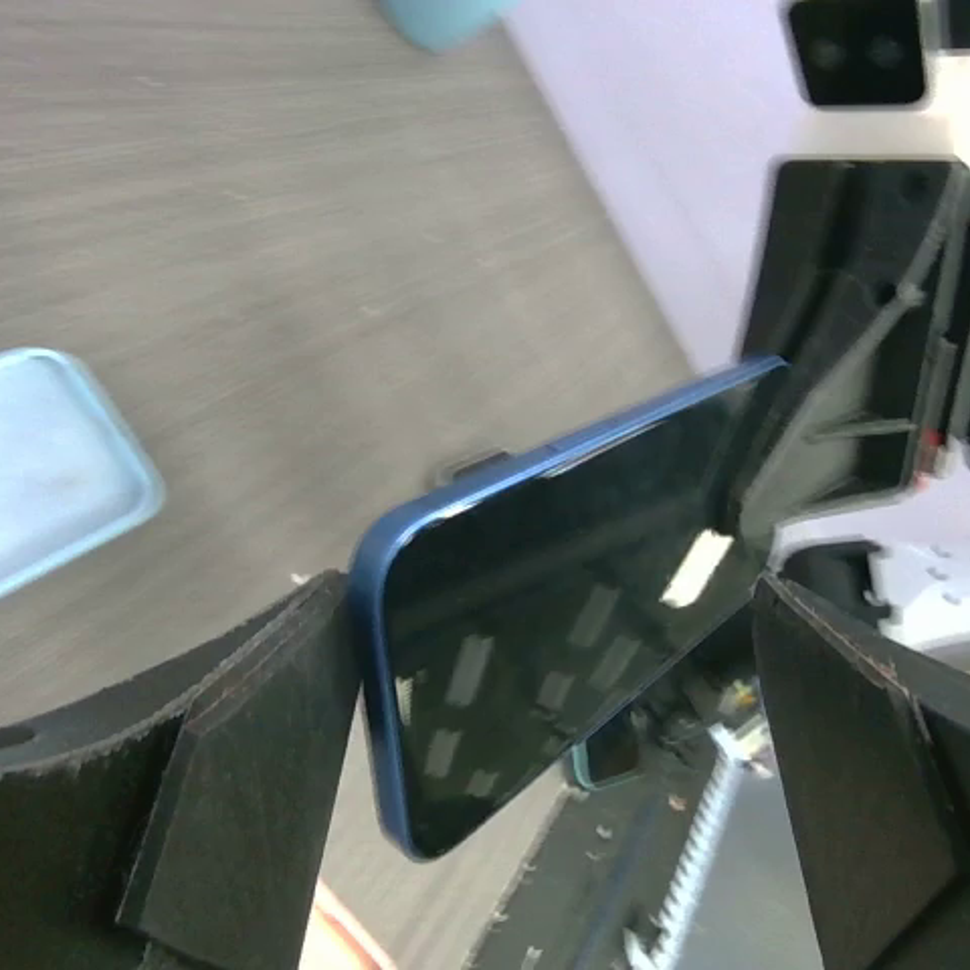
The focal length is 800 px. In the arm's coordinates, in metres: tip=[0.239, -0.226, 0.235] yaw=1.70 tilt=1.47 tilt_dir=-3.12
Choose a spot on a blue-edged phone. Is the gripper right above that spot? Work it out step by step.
Blue-edged phone: pixel (526, 595)
Where the gripper would land: (554, 588)
Offset right in the image ~ -0.005 m
Offset up in the image ~ -0.003 m
Image right, in the arm's axes = (cos(yaw), sin(yaw)) = (cos(1.70), sin(1.70)) = (-0.129, 0.992)
Image up, in the arm's axes = (-sin(yaw), cos(yaw)) = (-0.992, -0.129)
Move = offset right * image right + offset up * image up = -0.005 * (-0.129, 0.992) + (-0.003) * (-0.992, -0.129) = (0.004, -0.005) m
Goal = tip + move = (0.239, -0.226) + (0.004, -0.005) = (0.243, -0.231) m
Length of the move = sqrt(0.004**2 + (-0.005)**2) = 0.006 m
Lined up (within 0.02 m)? 0.006 < 0.02, so yes
